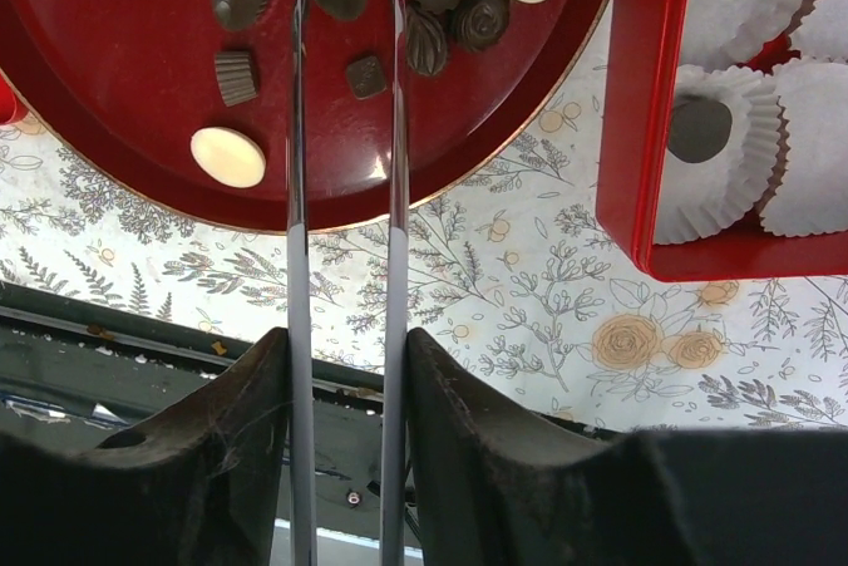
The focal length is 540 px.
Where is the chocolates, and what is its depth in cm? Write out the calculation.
Pixel: (428, 39)
Endpoints: (427, 13), (427, 75)
Size in pixels = 75 - 13 = 62 px
True size ~ 2.7 cm
Depth = focal length * true size / size in pixels = 540 * 2.7 / 62 = 23.5 cm
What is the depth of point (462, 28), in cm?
24.1
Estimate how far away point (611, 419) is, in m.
0.35
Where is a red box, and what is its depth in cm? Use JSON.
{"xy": [635, 114], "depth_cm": 23.0}
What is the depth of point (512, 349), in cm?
33.2
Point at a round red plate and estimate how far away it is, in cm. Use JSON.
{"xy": [103, 64], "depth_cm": 27.8}
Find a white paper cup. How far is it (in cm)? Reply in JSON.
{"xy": [748, 114], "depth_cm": 24.4}
